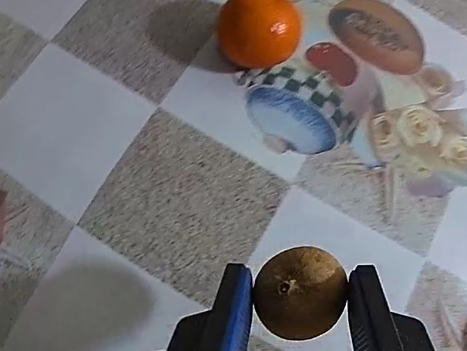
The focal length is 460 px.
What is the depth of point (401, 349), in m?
0.08
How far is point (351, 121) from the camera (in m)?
0.20
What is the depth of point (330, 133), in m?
0.20
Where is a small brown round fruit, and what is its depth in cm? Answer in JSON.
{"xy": [300, 292], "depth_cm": 10.8}
